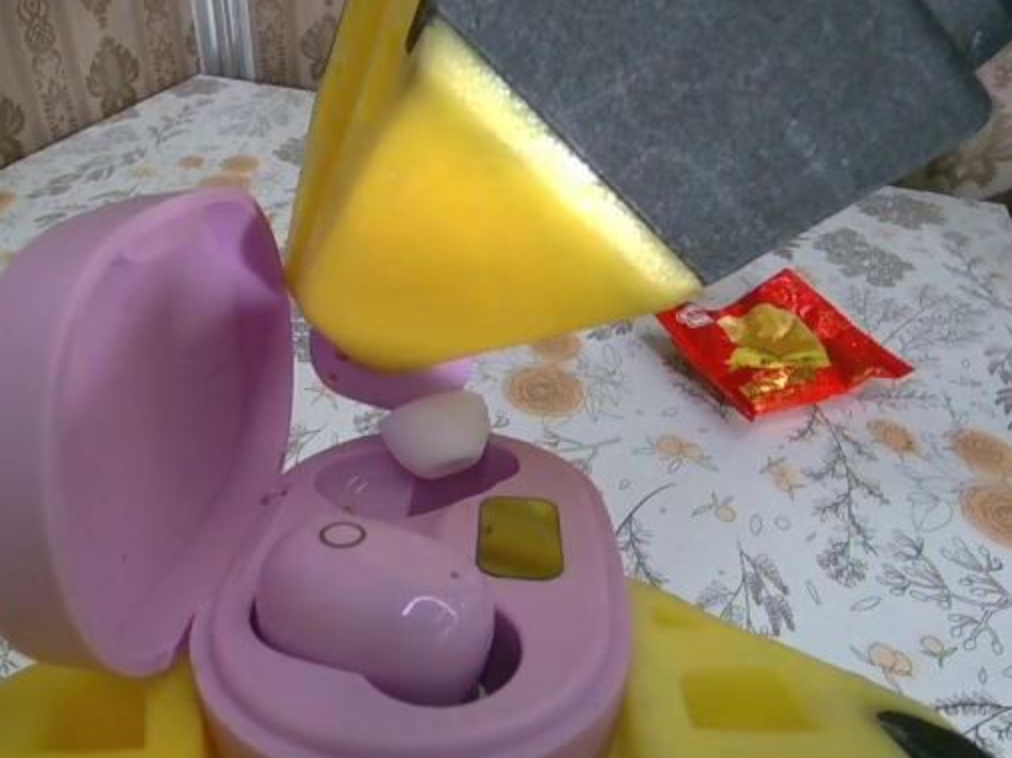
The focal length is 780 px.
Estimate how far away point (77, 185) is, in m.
0.569
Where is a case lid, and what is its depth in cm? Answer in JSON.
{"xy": [153, 461], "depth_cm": 7.6}
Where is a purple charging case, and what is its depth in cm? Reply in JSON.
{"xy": [127, 495], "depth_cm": 7.1}
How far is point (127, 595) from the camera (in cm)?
6.7
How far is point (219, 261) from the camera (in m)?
0.087
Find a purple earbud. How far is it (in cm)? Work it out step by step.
Location: (375, 601)
Endpoints: (267, 560), (488, 648)
Span in the image = √((488 - 267)² + (648 - 560)²) = 238 px
True span ≈ 2.0 cm
Depth = focal length · true span / span in the image = 780 · 2.0 / 238 = 6.6 cm
